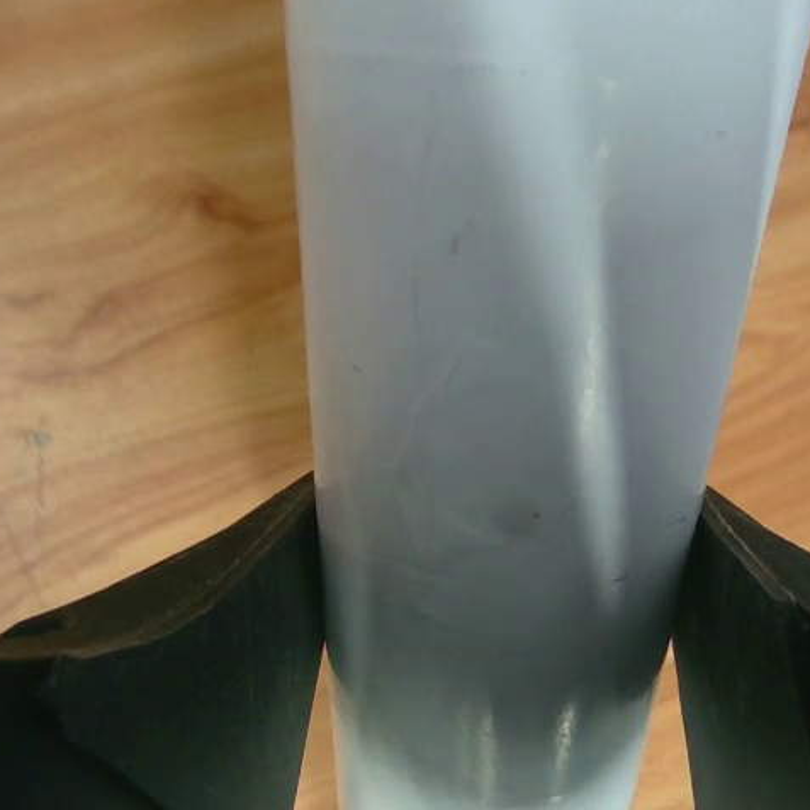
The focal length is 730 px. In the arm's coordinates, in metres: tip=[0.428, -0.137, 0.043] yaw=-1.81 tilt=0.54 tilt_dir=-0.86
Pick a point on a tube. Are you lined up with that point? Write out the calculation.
Tube: pixel (532, 335)
Where the gripper would land: (466, 486)
Offset right in the image: about -0.004 m
Offset up in the image: about 0.050 m
Image right, in the arm's axes = (cos(yaw), sin(yaw)) = (cos(-1.81), sin(-1.81)) = (-0.237, -0.972)
Image up, in the arm's axes = (-sin(yaw), cos(yaw)) = (0.972, -0.237)
Move = offset right * image right + offset up * image up = -0.004 * (-0.237, -0.972) + 0.050 * (0.972, -0.237) = (0.050, -0.008) m
Goal = tip + move = (0.428, -0.137) + (0.050, -0.008) = (0.478, -0.145) m
Distance to move = sqrt(0.050^2 + (-0.008)^2) = 0.051 m
Lined up (within 0.02 m)? 0.051 >= 0.02, so no
